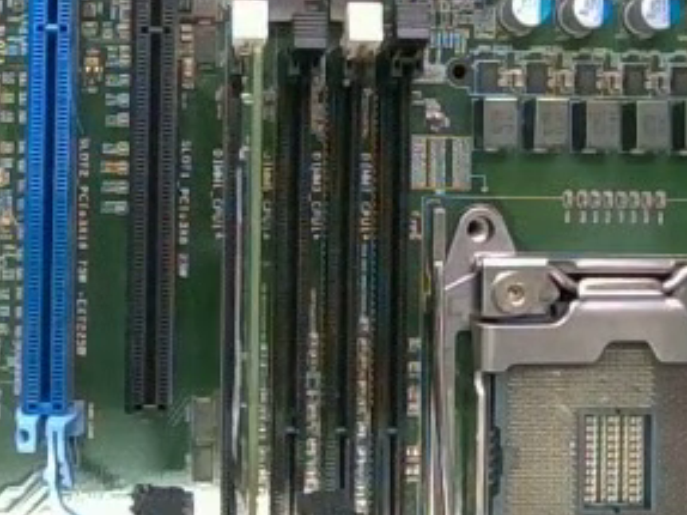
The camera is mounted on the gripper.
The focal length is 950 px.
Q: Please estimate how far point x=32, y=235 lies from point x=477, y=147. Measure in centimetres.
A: ~9.3 cm.
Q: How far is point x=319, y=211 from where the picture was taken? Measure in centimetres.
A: ~19.6 cm.
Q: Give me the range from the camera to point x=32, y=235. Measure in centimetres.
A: ~18.2 cm.
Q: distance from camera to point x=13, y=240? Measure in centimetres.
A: ~18.7 cm.
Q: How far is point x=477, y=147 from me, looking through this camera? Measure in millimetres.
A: ~202 mm.
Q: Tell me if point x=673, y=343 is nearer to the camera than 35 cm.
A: Yes.
